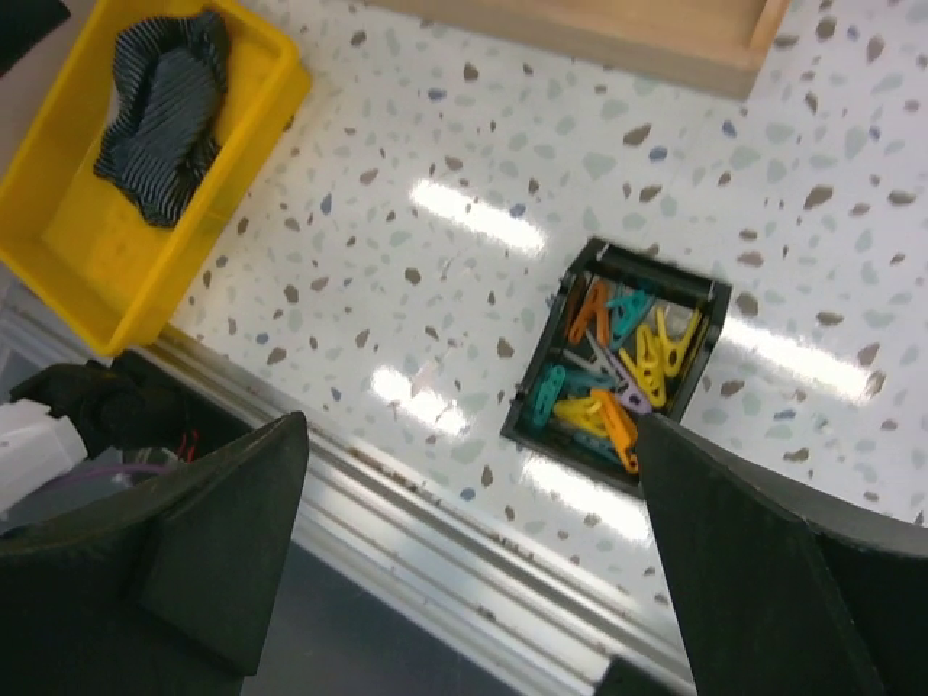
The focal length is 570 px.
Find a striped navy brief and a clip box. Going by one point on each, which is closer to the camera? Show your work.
Striped navy brief: at (161, 109), depth ≈ 57.9 cm
Clip box: at (616, 364), depth ≈ 48.5 cm
Compare the depths: 48.5 < 57.9
Answer: clip box
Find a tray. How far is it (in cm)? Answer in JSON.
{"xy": [58, 277], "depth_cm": 64.5}
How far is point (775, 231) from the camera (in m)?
0.471
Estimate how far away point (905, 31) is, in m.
0.448
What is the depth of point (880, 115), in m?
0.451
